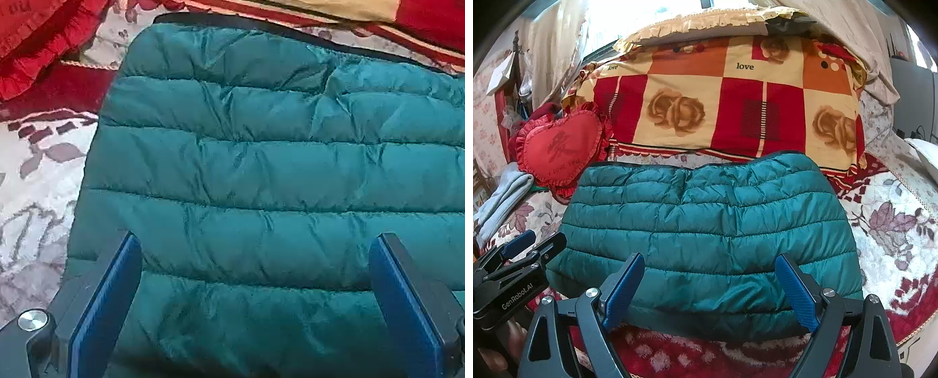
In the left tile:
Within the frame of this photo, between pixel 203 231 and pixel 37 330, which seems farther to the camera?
pixel 203 231

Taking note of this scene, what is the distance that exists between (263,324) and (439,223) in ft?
0.31

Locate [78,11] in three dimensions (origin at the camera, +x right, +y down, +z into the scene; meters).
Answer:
(-0.220, -0.242, 0.520)

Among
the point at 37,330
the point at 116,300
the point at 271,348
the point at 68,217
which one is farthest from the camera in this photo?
the point at 68,217

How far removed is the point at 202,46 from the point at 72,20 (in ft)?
1.19

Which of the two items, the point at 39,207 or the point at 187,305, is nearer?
the point at 187,305

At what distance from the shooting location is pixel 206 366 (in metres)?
0.17

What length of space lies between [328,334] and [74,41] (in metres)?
0.52

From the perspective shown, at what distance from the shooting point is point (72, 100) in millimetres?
495

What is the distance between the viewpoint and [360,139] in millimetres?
219

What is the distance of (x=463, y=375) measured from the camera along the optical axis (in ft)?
0.22

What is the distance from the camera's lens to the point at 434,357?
7.2 cm

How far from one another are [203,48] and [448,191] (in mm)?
171

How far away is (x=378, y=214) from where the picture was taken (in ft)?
0.63

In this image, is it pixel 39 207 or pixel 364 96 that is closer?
pixel 364 96

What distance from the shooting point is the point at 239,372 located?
16.6 cm

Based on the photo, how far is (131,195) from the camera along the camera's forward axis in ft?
0.71

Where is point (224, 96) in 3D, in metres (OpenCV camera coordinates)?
(-0.005, -0.055, 0.246)

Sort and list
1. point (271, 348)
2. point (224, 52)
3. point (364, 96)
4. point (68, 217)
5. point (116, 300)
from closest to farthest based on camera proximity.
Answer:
1. point (116, 300)
2. point (271, 348)
3. point (364, 96)
4. point (224, 52)
5. point (68, 217)

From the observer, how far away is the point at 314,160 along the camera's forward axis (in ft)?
0.70

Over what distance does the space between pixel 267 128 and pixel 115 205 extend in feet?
0.31

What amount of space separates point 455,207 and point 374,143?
0.06 m

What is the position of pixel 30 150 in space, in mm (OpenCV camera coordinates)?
(-222, -37, 418)
